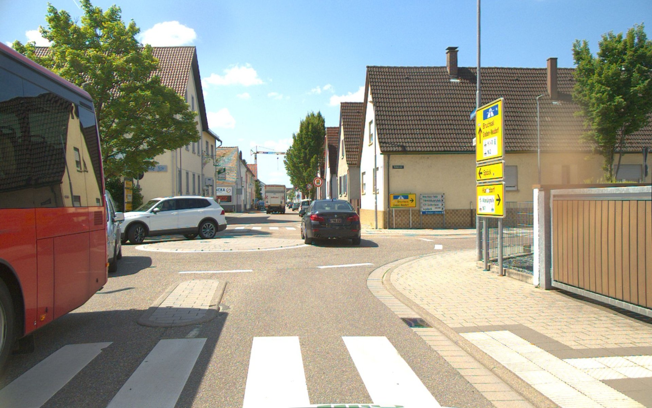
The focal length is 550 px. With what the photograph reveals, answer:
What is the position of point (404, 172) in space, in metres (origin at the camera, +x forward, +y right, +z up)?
(28.52, 3.83, 1.42)

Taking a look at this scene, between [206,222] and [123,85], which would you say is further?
[123,85]

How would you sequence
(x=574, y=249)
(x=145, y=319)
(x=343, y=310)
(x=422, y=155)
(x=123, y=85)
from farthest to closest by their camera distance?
(x=422, y=155)
(x=123, y=85)
(x=574, y=249)
(x=343, y=310)
(x=145, y=319)

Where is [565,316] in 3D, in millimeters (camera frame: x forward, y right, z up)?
(7059, 3018, -1419)

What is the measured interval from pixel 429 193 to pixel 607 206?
2089 centimetres

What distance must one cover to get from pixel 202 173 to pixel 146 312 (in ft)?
147

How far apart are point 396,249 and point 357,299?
837 centimetres

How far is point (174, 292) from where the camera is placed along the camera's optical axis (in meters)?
8.99

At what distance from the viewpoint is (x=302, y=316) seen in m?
7.42

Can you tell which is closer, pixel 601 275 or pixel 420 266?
pixel 601 275

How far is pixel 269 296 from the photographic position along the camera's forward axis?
8.76 metres

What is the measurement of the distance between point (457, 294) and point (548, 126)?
2437cm

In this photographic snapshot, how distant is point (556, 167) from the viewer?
1158 inches

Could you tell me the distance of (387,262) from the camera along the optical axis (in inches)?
532

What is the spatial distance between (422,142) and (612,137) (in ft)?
29.6

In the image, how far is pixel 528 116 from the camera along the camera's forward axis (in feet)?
101

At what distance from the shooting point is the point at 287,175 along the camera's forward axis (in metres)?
67.8

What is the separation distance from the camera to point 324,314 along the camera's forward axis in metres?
7.45

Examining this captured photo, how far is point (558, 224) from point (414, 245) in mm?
9111

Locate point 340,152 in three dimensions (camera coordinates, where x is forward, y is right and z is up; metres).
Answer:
(47.67, 0.81, 3.97)

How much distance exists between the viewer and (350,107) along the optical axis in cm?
4574

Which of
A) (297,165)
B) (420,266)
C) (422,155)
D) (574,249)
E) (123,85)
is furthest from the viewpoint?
(297,165)
